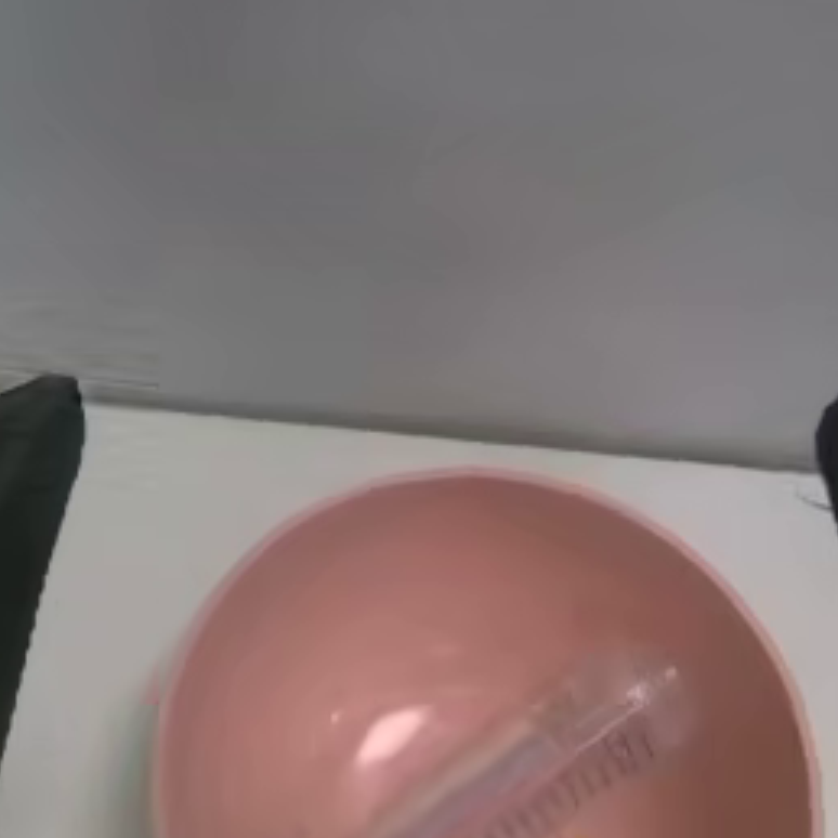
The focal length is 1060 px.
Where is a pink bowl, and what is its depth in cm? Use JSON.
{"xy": [436, 589], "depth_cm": 30.2}
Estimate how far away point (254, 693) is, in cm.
27.7
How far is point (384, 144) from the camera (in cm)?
26.9
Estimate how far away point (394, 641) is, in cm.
30.5
